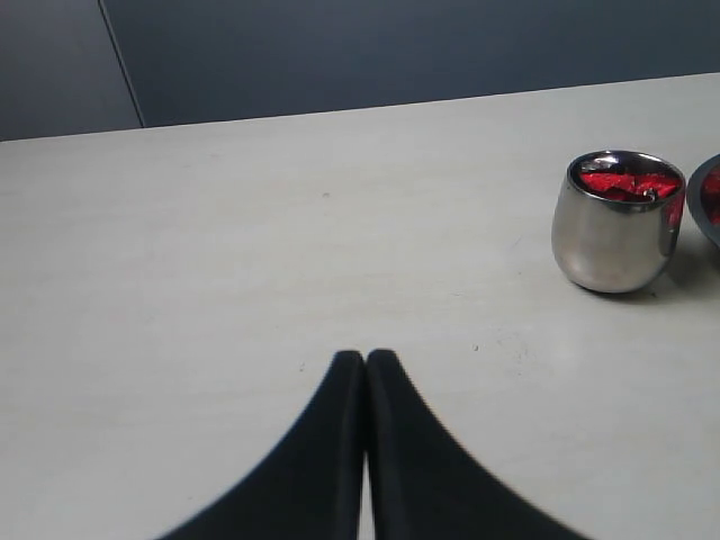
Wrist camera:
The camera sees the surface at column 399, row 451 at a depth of 7.8 cm.
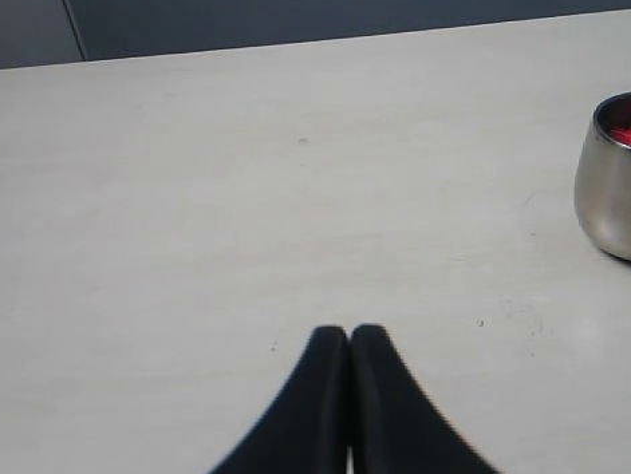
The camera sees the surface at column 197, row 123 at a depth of 57.6 cm.
